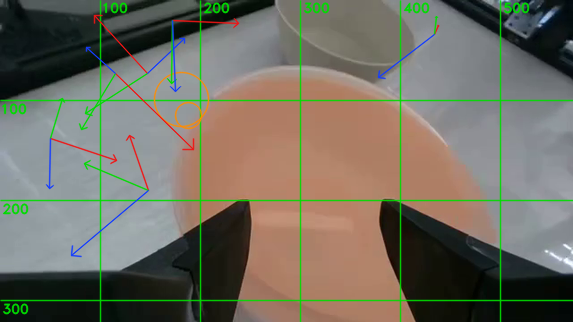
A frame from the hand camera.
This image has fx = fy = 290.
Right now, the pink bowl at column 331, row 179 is 5.2 in from the gripper tips.
